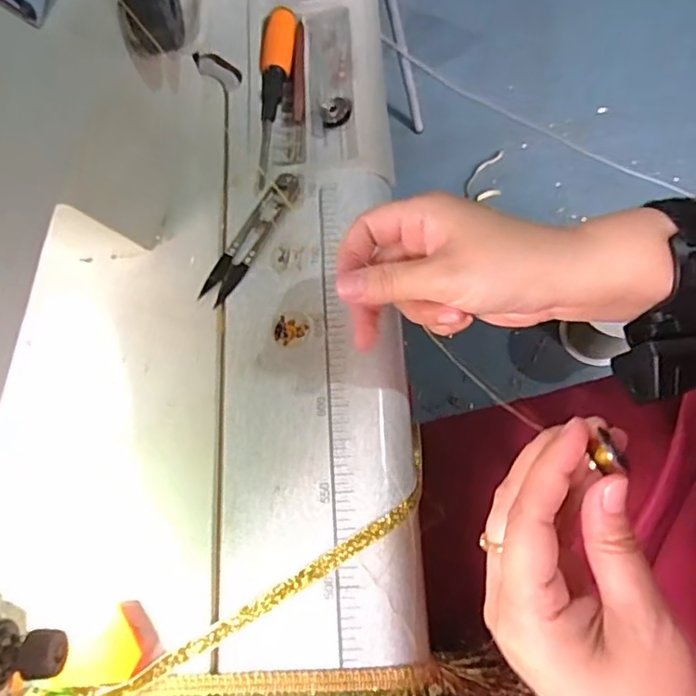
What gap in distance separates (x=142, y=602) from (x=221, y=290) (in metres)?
0.190

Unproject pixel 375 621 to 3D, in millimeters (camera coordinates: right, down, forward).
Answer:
(15, 145, 316)

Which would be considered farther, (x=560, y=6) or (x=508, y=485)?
(x=560, y=6)

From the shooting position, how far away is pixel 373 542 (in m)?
0.328

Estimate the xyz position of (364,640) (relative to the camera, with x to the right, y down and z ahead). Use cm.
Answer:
(0.9, 15.4, 31.3)

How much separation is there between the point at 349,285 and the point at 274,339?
0.280ft

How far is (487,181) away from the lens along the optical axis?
3.809 feet

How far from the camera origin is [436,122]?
1.206m

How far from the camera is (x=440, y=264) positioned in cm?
29.1

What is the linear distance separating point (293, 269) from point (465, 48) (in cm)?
121.4

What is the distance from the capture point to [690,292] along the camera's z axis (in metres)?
0.290

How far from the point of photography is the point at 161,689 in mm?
312

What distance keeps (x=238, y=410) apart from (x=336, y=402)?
6.0cm

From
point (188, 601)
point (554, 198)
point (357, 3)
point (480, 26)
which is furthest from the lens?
point (480, 26)

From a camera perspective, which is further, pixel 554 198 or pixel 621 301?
pixel 554 198

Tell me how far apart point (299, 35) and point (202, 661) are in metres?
0.430

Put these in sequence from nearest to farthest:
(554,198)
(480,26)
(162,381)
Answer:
(162,381) → (554,198) → (480,26)

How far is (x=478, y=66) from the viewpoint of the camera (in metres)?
1.359

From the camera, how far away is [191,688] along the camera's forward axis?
1.021 feet

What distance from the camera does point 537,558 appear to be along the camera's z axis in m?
0.216

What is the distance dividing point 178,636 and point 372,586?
0.108 m

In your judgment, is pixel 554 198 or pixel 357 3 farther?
pixel 554 198

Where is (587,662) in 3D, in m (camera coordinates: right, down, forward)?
(0.084, 0.110, 0.207)
